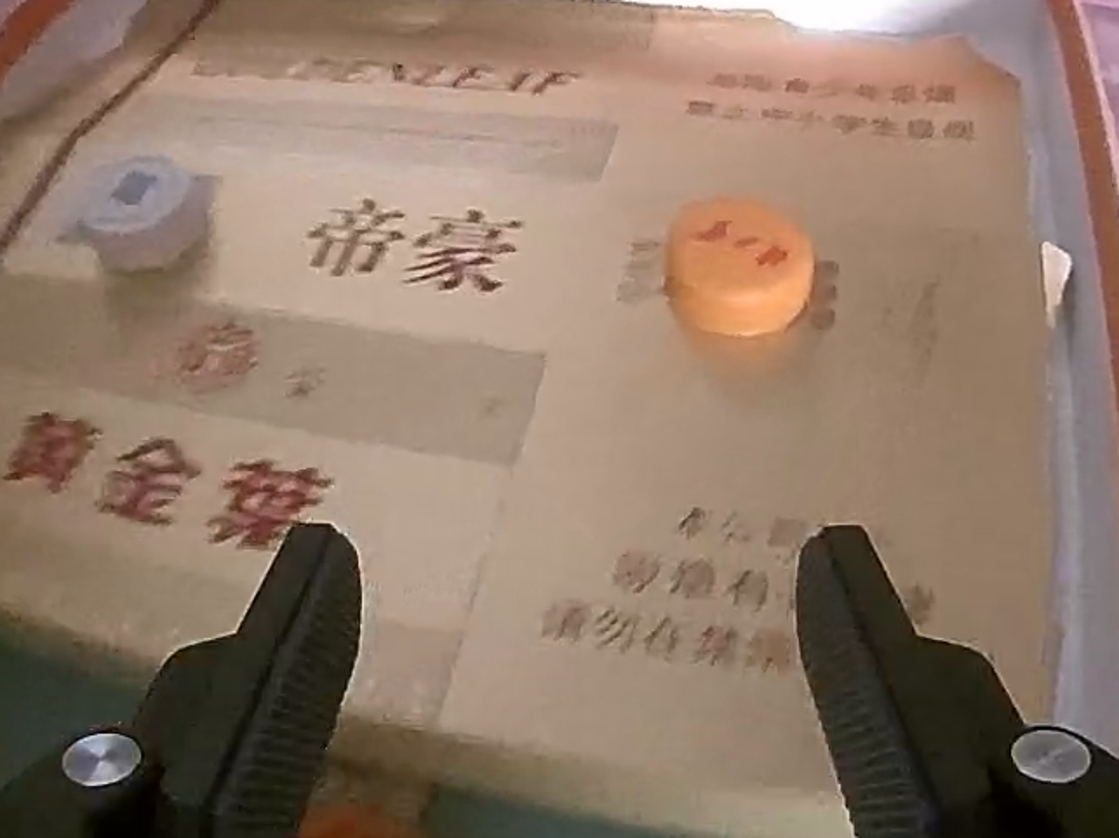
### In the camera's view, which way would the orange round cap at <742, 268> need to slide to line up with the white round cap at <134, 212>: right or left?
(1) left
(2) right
(1) left

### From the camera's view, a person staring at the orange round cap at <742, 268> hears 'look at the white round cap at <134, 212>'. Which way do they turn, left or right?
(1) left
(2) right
(1) left

